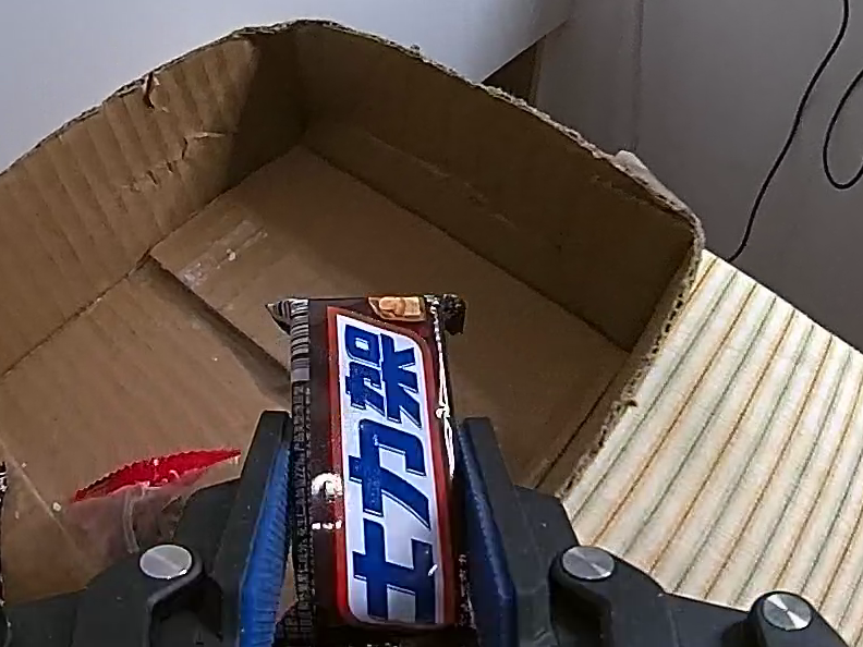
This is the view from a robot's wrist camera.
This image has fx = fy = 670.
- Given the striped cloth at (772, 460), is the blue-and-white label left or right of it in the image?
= left
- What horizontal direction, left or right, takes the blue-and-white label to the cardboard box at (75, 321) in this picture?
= left
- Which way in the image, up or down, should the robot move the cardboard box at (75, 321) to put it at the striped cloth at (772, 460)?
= down
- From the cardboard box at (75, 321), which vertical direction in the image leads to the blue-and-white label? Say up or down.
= down
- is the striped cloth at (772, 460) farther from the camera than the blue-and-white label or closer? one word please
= farther
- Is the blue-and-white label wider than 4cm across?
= no
